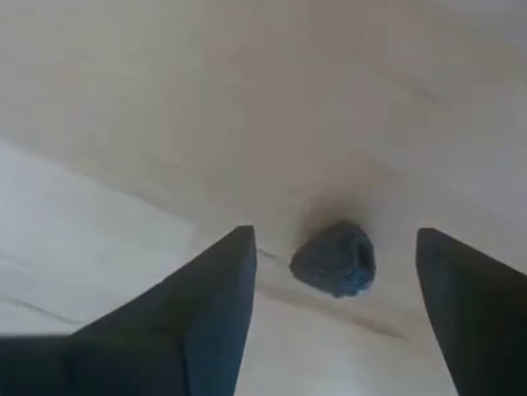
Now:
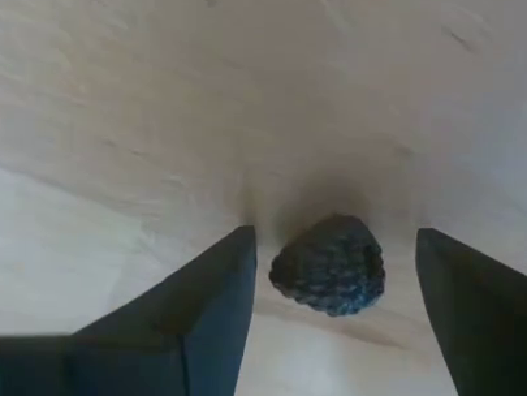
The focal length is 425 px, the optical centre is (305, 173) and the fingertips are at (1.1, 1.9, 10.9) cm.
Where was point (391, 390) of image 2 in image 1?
[396, 378]
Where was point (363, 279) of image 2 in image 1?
[361, 270]
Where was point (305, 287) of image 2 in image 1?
[315, 274]
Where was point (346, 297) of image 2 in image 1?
[349, 284]
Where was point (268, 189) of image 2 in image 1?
[286, 202]
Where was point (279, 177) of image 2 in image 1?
[293, 193]
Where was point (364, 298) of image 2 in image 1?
[363, 286]
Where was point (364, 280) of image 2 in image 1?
[363, 271]
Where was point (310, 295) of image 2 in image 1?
[320, 281]
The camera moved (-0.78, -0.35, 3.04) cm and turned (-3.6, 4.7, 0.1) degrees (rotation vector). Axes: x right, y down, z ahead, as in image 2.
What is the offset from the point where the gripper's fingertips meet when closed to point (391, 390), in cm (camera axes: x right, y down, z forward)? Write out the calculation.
In image 1: (396, 378)
Lens distortion: small
Corrected for the turn = (396, 378) rotated by (3.6, -4.7, -0.1) degrees = (358, 343)
Disparity in y = 343 - 390 = -47 px
Pixels from centre = 343 - 173 = 170 px
Depth = (focal length * move down - pixels from centre * move ahead) / disparity = (425 * (-0.35) - 170 * 3.04) / (-47) = (-148.75 - 516.8) / (-47) = -665.55 / (-47) = 14.2 cm
Right of the camera = (x - centre x) * depth / focal length = (391 - 305) * 14.2 / 425 = 2.9 cm
Down from the camera = (y - centre y) * depth / focal length = (390 - 173) * 14.2 / 425 = 7.3 cm
Offset = (right, down, depth) - fingertips = (2.9, 7.3, 14.2) - (1.1, 1.9, 10.9) = (1.8, 5.4, 3.3) cm
Would closing now pinch that exact spot? no
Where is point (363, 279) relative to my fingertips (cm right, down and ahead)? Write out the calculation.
In image 1: (361, 270)
Lens distortion: small
Corrected for the turn = (361, 270) rotated by (3.6, -4.7, -0.1) degrees = (326, 242)
Disparity in x = 326 - 363 = -37 px
Pixels from centre = 326 - 305 = 21 px
Depth = (focal length * move right - pixels from centre * move ahead) / disparity = (425 * (-0.78) - 21 * 3.04) / (-37) = (-331.5 - 63.84) / (-37) = -395.34 / (-37) = 10.7 cm
Right of the camera = (x - centre x) * depth / focal length = (363 - 305) * 10.7 / 425 = 1.5 cm
Down from the camera = (y - centre y) * depth / focal length = (279 - 173) * 10.7 / 425 = 2.7 cm
Offset = (right, down, depth) - fingertips = (1.5, 2.7, 10.7) - (1.1, 1.9, 10.9) = (0.4, 0.8, -0.2) cm
Would closing now pinch that exact spot? yes
